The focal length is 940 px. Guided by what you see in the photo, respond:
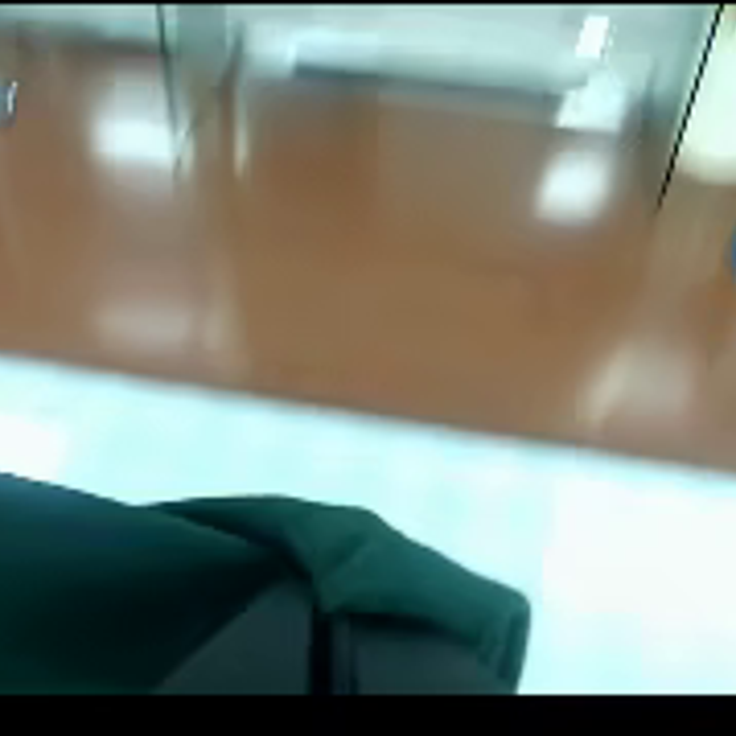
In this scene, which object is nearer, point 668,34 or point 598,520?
point 598,520

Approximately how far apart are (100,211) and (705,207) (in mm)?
692

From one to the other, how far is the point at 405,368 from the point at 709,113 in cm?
51.0

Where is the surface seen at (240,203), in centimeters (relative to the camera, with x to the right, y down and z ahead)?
(-14.7, -19.0, 108.6)

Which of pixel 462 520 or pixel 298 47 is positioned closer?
pixel 462 520

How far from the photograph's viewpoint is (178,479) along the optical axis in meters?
0.831

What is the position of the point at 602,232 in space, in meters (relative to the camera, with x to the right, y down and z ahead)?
(0.260, -0.151, 1.071)

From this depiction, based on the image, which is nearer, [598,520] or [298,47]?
[598,520]

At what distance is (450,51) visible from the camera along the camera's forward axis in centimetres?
125.6

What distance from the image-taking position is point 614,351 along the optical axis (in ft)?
3.078

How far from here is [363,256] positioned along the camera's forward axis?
1025 millimetres

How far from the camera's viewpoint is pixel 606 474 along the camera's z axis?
844mm

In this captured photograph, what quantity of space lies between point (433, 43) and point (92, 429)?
2.320ft

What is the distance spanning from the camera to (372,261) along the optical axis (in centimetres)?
102.1

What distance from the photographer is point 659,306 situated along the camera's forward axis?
0.988 m

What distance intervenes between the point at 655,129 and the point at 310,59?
0.465m

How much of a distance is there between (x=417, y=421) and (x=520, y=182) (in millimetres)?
398

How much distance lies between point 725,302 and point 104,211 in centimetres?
68.1

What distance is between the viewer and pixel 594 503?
0.824m

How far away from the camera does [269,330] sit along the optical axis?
3.105 feet

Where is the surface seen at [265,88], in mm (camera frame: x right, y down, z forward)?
(-137, -373, 1265)
